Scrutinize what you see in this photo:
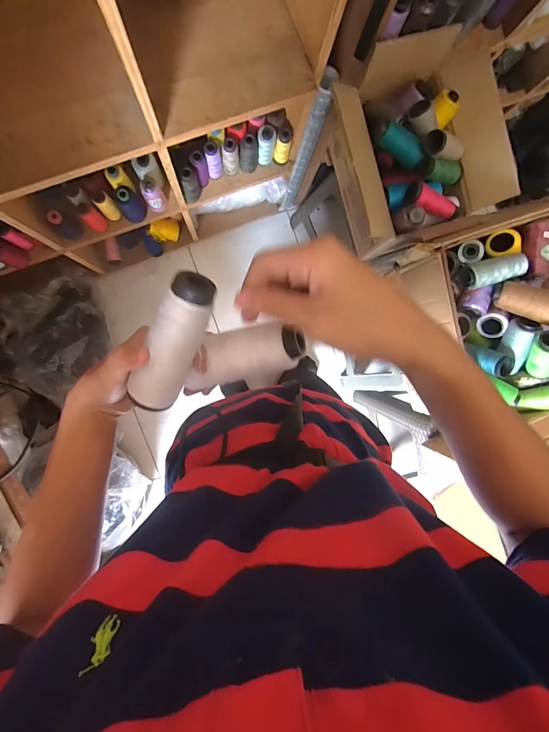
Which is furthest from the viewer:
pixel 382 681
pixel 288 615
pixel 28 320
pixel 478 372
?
pixel 28 320

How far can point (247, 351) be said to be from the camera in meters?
0.28

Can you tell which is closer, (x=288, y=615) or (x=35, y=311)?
(x=288, y=615)

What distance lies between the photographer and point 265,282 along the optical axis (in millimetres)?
225

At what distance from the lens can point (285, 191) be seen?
1.14 m

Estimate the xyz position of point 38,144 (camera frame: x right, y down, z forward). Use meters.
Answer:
(-0.437, -0.410, 0.645)

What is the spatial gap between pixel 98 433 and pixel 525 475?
1.180 ft

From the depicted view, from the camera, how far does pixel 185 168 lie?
834mm

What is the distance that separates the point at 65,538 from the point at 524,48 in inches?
57.12

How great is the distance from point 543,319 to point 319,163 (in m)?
0.77

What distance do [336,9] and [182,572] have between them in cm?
78.4

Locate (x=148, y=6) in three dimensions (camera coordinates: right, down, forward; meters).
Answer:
(-0.240, -0.686, 0.665)

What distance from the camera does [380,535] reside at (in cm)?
23.9

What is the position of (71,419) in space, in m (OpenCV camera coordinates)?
(-0.183, 0.048, 0.314)

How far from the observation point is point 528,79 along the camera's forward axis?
3.218ft

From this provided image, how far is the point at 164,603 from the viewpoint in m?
0.21

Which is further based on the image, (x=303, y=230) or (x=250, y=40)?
(x=303, y=230)

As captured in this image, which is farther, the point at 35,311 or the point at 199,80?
the point at 35,311

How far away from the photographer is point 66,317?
1123 mm

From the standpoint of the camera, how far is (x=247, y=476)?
33.6cm

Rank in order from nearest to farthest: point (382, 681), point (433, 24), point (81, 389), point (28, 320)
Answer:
point (382, 681)
point (81, 389)
point (433, 24)
point (28, 320)

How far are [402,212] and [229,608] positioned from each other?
70.8cm

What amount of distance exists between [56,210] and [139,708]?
94.5cm
